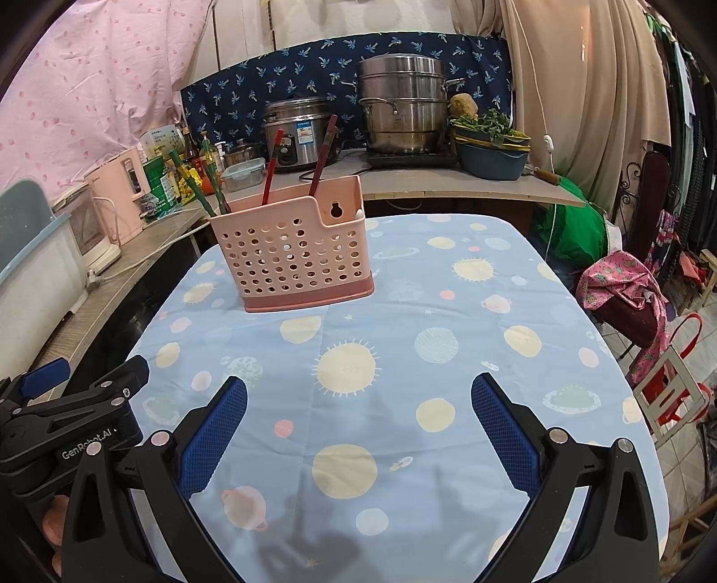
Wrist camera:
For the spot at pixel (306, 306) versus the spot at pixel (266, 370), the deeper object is the spot at pixel (306, 306).
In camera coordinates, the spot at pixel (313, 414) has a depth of 24 cm.
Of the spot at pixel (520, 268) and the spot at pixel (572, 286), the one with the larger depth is the spot at pixel (572, 286).
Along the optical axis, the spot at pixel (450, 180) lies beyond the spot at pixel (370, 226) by 13 cm.
